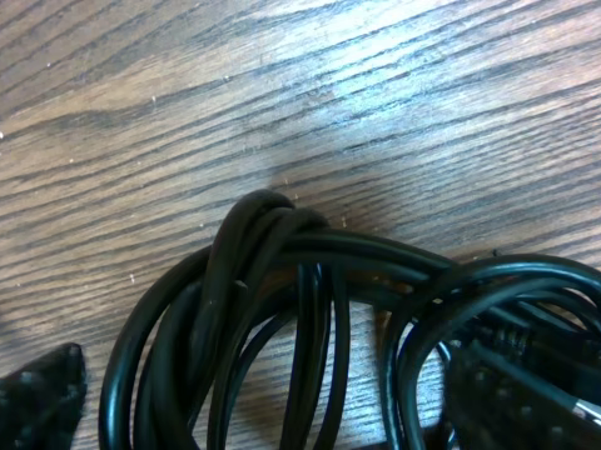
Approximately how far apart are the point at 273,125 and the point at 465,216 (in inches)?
2.48

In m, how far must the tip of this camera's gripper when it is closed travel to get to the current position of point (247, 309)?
0.03

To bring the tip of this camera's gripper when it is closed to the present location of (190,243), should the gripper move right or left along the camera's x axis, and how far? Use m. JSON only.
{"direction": "left", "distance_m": 0.028}

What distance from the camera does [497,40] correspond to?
116 mm

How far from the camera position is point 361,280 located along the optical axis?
0.12 meters

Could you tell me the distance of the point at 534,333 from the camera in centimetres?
9.6

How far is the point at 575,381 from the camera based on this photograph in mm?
87

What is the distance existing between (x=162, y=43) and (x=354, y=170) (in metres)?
0.07

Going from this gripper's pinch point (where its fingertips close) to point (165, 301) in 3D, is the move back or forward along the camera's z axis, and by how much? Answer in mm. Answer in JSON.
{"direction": "back", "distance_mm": 20}

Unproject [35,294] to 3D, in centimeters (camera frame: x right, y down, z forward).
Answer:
(-9.4, 2.5, 13.7)

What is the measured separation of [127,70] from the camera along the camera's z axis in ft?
0.41

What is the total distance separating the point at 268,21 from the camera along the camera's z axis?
0.12 metres

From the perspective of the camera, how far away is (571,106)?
0.12m

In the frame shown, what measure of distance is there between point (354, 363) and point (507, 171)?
0.242 feet

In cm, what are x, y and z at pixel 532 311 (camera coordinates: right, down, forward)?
(5.5, 2.1, 10.0)

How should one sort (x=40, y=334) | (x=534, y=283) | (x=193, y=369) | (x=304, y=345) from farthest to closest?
(x=40, y=334) → (x=304, y=345) → (x=534, y=283) → (x=193, y=369)

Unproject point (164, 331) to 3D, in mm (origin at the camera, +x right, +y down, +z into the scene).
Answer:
(-24, 19, 70)

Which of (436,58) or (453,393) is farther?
(436,58)

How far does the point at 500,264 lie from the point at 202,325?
0.07 metres

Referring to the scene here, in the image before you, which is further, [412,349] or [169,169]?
[169,169]

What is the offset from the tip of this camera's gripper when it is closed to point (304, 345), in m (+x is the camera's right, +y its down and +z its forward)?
(0.009, 0.000, 0.020)

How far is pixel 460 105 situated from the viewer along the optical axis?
0.12m

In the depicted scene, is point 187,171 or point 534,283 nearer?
point 534,283

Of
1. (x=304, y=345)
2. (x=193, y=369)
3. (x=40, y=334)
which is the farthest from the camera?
(x=40, y=334)

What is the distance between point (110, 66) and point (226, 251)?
87 millimetres

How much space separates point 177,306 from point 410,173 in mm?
80

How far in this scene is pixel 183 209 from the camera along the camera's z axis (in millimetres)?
129
